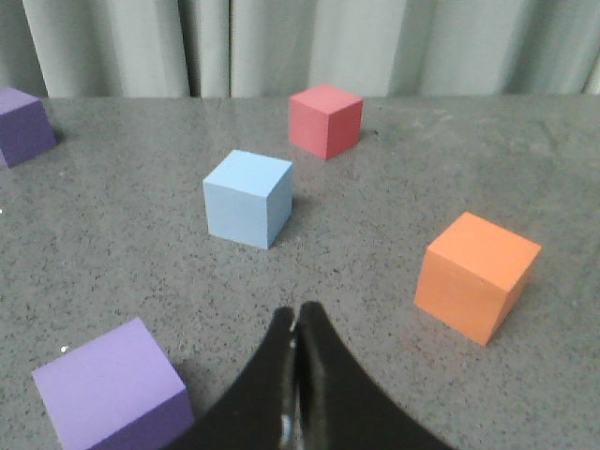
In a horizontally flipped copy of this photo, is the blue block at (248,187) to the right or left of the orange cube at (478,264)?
right

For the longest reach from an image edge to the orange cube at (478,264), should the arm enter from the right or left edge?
left

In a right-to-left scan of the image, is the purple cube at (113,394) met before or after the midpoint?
after

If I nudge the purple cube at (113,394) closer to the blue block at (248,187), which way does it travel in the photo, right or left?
right

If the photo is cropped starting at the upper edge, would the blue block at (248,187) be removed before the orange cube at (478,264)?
yes

